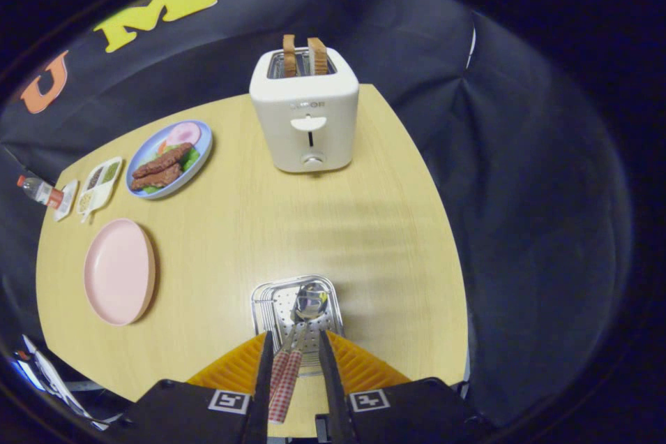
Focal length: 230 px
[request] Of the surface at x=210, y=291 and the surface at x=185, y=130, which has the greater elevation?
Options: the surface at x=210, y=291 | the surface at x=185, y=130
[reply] the surface at x=185, y=130
